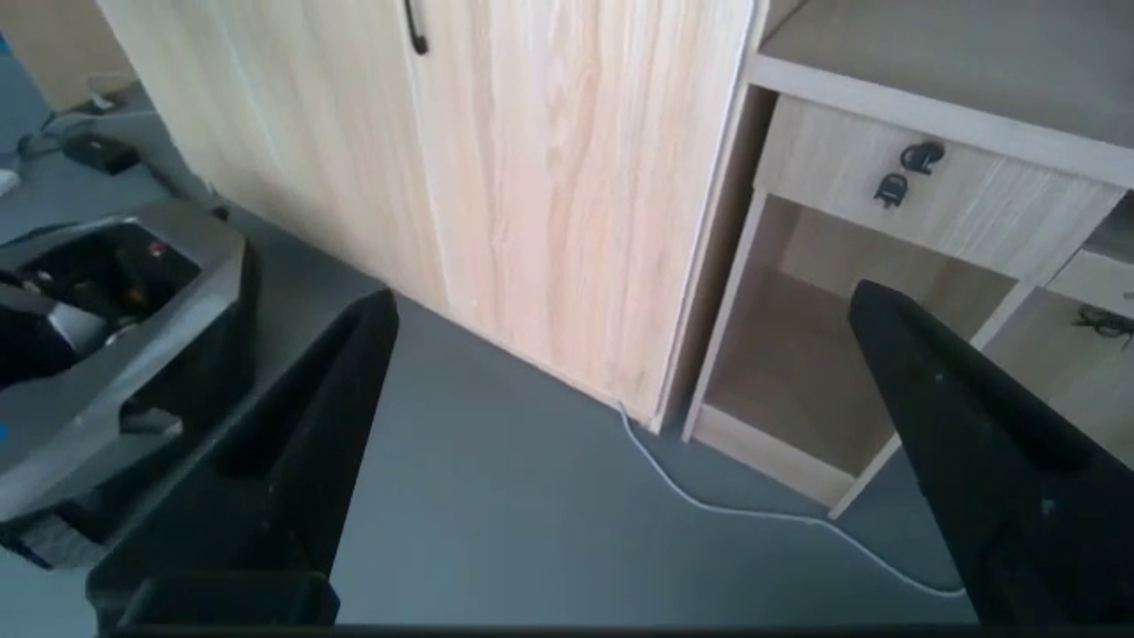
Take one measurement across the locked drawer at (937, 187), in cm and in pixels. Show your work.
Physical size ≈ 9.9 cm
Opposite edges: (922, 245), (950, 143)
Size in pixels = √((950 - 922)² + (245 - 143)²) = 106 px
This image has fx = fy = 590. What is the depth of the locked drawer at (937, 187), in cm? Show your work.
Depth = focal length × physical size / size in pixels = 590 × 9.9 / 106 = 55.1 cm
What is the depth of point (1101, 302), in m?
0.522
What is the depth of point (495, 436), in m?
0.997
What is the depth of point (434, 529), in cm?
89.5
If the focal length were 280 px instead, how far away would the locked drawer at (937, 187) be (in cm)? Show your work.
Depth = focal length × physical size / size in pixels = 280 × 9.9 / 106 = 26.2 cm
